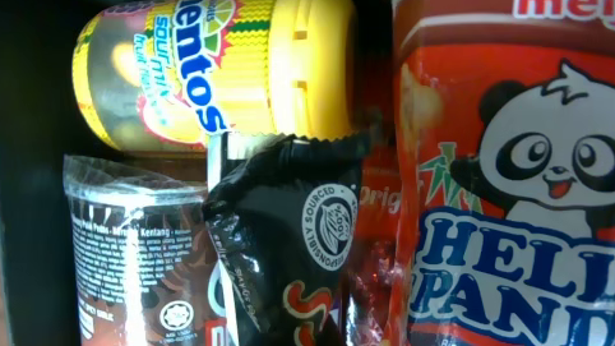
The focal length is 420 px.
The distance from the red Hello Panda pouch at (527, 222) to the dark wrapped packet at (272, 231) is 6 centimeters.
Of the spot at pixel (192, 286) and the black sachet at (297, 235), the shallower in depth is the black sachet at (297, 235).
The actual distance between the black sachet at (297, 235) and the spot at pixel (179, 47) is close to 8 centimeters.
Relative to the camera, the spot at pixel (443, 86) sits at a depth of 9 centimeters.
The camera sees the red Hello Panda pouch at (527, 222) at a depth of 9 centimeters.
